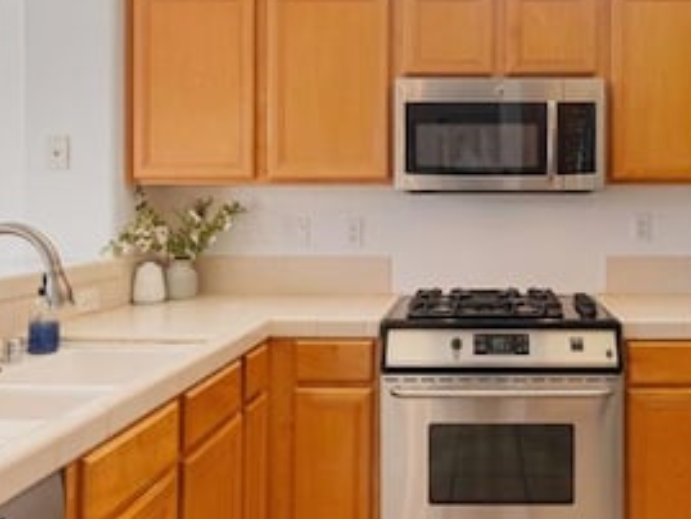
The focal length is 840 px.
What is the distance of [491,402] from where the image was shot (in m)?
2.60

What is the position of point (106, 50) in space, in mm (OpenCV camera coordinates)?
(-845, -765, 3168)

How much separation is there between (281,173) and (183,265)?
0.55m

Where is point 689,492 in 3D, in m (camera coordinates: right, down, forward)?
(1.10, 0.75, 2.59)

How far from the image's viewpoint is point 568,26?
116 inches

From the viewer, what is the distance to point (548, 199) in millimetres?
3276

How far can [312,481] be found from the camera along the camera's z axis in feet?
9.10

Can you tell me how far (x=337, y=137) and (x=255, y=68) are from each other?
1.31 ft

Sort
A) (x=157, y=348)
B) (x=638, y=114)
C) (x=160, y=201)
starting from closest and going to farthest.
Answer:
(x=157, y=348) < (x=638, y=114) < (x=160, y=201)

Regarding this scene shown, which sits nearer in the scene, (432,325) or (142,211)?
(432,325)

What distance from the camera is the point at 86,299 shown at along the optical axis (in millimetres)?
2951

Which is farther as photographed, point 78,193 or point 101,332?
point 78,193

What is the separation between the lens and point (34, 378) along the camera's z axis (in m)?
2.06

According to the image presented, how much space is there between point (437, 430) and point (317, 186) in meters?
1.07

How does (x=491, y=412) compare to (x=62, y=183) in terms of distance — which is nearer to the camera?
(x=491, y=412)

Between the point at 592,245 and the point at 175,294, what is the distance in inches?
64.4

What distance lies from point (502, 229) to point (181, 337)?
141 centimetres

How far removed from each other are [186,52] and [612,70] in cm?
158

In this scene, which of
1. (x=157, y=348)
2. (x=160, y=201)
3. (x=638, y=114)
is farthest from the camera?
(x=160, y=201)

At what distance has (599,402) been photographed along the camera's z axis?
255cm

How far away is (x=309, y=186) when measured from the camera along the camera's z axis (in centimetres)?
322

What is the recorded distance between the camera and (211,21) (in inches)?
124

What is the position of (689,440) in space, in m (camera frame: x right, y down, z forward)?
(1.10, 0.58, 2.58)
